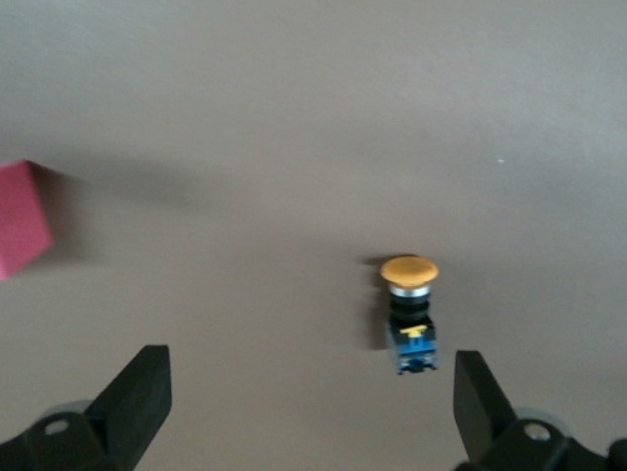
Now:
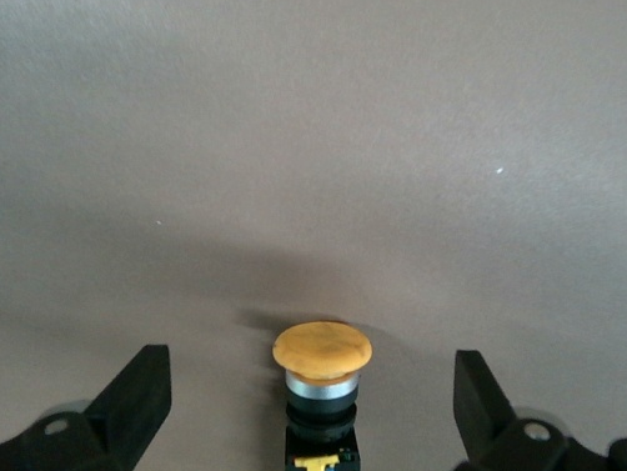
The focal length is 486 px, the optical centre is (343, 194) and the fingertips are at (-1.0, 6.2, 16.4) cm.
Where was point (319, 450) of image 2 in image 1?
[412, 324]
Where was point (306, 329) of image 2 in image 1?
[397, 261]
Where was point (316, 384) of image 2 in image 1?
[408, 289]
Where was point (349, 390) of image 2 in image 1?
[426, 292]
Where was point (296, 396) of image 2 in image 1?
[396, 296]
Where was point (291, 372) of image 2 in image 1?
[393, 284]
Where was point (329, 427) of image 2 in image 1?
[416, 312]
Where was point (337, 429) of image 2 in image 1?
[420, 312]
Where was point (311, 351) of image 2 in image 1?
[404, 272]
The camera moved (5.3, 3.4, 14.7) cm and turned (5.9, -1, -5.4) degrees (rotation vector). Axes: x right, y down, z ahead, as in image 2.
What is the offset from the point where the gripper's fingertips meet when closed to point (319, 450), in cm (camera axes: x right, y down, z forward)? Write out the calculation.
Match in image 1: (412, 324)
Lens distortion: small
With the camera's turn undone = (412, 324) rotated by (-5.9, 1, 5.4) degrees = (408, 386)
Shift in x = 408 - 319 = 89 px
Pixels from centre = 408 - 343 = 65 px
Depth = (focal length * move right - pixels from centre * move ahead) / shift = (486 * 5.3 - 65 * 14.7) / 89 = (2575.8 - 955.5) / 89 = 1620.3 / 89 = 18.2 cm
Right of the camera = (x - centre x) * depth / focal length = (319 - 343) * 18.2 / 486 = -0.9 cm
Down from the camera = (y - centre y) * depth / focal length = (450 - 194) * 18.2 / 486 = 9.6 cm
Offset = (right, down, depth) - fingertips = (-0.9, 9.6, 18.2) - (-1.0, 6.2, 16.4) = (0.1, 3.4, 1.8) cm
Would closing now pinch that exact spot? no
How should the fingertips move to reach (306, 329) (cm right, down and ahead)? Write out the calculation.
Match in image 1: (397, 261)
Lens distortion: small
With the camera's turn undone = (397, 261) rotated by (-5.9, 1, 5.4) degrees = (398, 318)
Shift in x = 398 - 306 = 92 px
Pixels from centre = 398 - 343 = 55 px
Depth = (focal length * move right - pixels from centre * move ahead) / shift = (486 * 5.3 - 55 * 14.7) / 92 = (2575.8 - 808.5) / 92 = 1767.3 / 92 = 19.2 cm
Right of the camera = (x - centre x) * depth / focal length = (306 - 343) * 19.2 / 486 = -1.5 cm
Down from the camera = (y - centre y) * depth / focal length = (329 - 194) * 19.2 / 486 = 5.3 cm
Offset = (right, down, depth) - fingertips = (-1.5, 5.3, 19.2) - (-1.0, 6.2, 16.4) = (-0.5, -0.9, 2.8) cm
Would closing now pinch that exact spot? no
